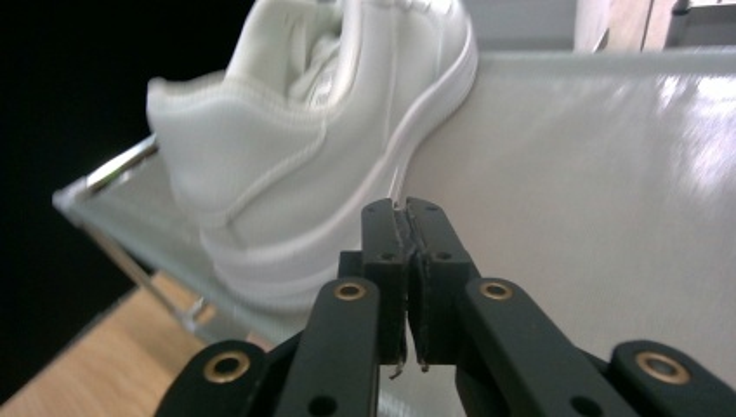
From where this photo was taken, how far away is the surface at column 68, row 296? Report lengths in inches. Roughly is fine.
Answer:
41 inches.
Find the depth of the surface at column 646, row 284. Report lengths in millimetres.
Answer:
136 millimetres.
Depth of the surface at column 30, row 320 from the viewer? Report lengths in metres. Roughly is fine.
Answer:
1.01 metres.
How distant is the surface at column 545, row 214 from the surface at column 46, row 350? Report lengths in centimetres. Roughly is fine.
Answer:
144 centimetres.
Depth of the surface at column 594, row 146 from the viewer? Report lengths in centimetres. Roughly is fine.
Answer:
20 centimetres.
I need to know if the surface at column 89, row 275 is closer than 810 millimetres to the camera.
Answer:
Nope.
